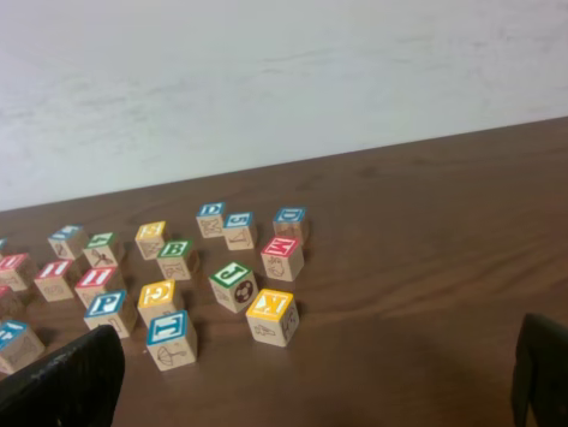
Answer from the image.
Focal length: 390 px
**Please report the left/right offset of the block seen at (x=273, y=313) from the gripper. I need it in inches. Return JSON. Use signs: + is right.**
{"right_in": -1.2}

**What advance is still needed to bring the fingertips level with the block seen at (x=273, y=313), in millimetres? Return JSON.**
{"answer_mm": 170}

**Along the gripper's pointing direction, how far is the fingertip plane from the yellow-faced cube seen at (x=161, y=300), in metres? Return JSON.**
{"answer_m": 0.200}

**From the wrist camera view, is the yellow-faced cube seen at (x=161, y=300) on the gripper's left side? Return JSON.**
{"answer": true}

